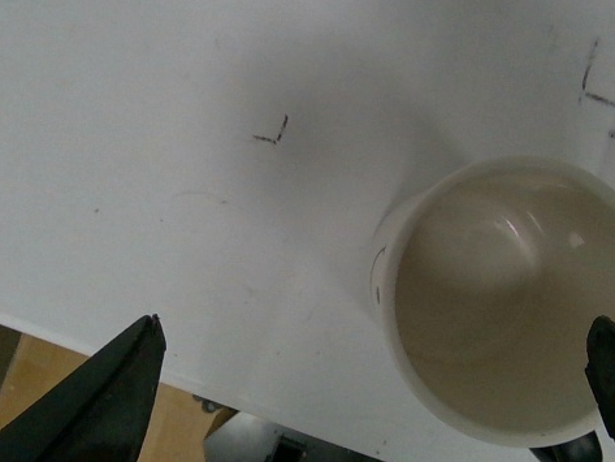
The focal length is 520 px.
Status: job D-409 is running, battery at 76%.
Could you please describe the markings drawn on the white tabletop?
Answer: There are dark, hand-drawn L-shaped corner marks on it.
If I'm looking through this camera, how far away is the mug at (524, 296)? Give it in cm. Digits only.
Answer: 24.6
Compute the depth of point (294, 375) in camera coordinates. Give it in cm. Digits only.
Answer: 24.7
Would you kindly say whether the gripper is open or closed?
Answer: The gripper is open, with its fingers spread apart.
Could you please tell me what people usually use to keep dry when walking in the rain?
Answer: An umbrella or a raincoat
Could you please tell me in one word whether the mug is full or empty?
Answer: Empty
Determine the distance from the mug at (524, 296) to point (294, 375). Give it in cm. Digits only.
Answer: 11.6
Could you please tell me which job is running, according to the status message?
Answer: Job D-409
